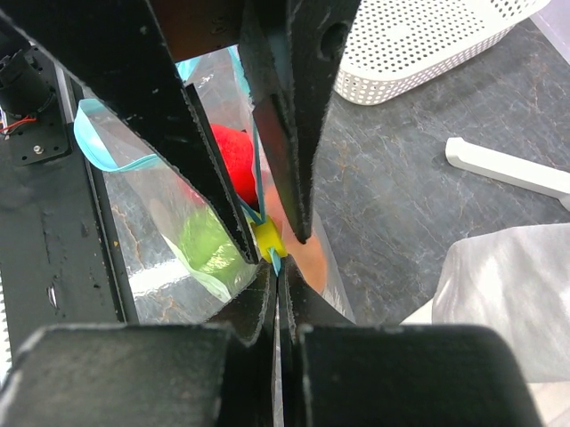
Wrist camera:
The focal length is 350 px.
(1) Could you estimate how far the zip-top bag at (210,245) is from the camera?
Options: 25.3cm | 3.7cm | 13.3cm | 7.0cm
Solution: 25.3cm
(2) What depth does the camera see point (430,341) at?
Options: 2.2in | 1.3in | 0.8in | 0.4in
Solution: 1.3in
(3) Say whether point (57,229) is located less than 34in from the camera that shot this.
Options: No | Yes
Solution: Yes
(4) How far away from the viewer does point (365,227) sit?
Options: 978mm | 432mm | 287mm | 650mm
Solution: 432mm
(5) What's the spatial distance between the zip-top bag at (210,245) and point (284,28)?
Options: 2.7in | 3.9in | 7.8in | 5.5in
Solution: 7.8in
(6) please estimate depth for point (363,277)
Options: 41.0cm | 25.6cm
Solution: 41.0cm
